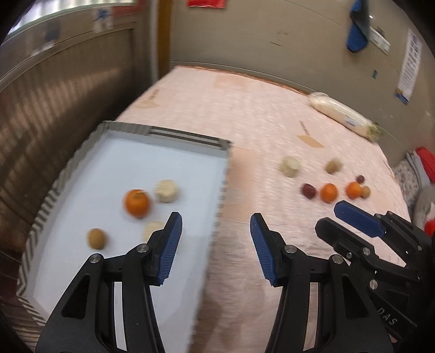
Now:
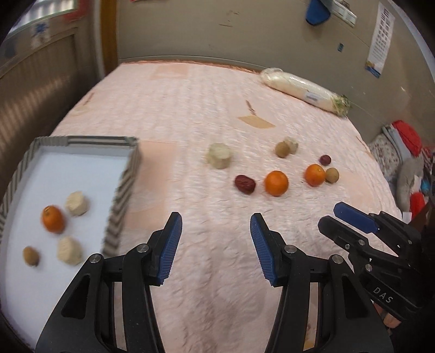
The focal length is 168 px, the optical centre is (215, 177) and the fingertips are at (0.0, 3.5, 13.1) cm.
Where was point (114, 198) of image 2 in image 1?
[222, 190]
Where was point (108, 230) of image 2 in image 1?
[218, 216]
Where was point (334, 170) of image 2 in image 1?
[367, 188]
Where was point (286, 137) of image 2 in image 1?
[333, 157]
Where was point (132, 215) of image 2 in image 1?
[226, 207]
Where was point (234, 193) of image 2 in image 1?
[300, 197]
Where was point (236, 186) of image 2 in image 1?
[302, 191]
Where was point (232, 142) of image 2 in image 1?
[295, 156]
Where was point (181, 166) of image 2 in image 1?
[261, 171]
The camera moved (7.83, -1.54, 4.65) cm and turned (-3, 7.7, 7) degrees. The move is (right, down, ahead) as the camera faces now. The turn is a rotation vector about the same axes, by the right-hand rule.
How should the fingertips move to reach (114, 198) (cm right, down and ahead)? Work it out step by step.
Same point in image 1: (222, 190)
Lens distortion: too large to triangulate
Depth by eye: about 13.4 cm
Right of the camera: about -9.3 cm
Down from the camera: about 2.0 cm
Offset = (right, down, depth) - fingertips = (-9.3, 2.0, 13.4) - (0.0, 3.5, 13.1) = (-9.3, -1.5, 0.3) cm
Between the fingers? no
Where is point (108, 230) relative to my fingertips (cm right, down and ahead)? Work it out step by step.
Same point in image 1: (218, 216)
Lens distortion: too large to triangulate
Depth by eye: about 11.8 cm
Right of the camera: about -9.3 cm
Down from the camera: about 4.6 cm
Offset = (right, down, depth) - fingertips = (-9.3, 4.6, 11.8) - (0.0, 3.5, 13.1) = (-9.3, 1.1, -1.3) cm
Between the fingers? no
